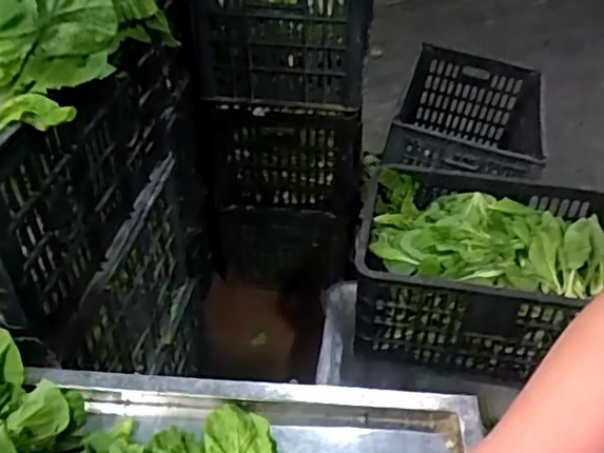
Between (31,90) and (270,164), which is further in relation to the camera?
(270,164)

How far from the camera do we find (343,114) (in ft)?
3.988

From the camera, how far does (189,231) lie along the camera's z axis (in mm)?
1339

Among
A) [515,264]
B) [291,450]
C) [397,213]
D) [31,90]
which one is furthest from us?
[397,213]

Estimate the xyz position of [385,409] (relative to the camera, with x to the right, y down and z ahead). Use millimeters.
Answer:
(78, 171, 569)

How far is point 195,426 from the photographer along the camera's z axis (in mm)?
568

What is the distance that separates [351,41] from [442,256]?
428 mm

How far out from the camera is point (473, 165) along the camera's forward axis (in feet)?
4.162

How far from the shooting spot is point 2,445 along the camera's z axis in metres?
0.466

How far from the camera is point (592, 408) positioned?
31.2cm

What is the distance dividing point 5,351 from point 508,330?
2.707ft

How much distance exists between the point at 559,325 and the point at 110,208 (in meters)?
0.764

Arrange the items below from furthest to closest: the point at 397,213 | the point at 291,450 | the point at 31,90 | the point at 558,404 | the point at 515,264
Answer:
1. the point at 397,213
2. the point at 515,264
3. the point at 31,90
4. the point at 291,450
5. the point at 558,404

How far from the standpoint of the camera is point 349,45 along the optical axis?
3.695 ft

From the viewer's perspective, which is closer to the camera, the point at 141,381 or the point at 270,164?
the point at 141,381

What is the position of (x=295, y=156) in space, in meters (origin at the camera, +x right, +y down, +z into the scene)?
(-0.014, -0.150, 1.303)

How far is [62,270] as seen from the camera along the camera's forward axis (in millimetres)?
732

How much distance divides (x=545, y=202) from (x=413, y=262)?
1.032ft

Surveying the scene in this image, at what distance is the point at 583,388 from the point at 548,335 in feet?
2.655

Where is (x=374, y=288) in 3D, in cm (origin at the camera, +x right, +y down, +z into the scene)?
(12.7, 10.8, 106.4)

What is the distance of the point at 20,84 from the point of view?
595 mm

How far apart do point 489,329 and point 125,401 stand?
713mm
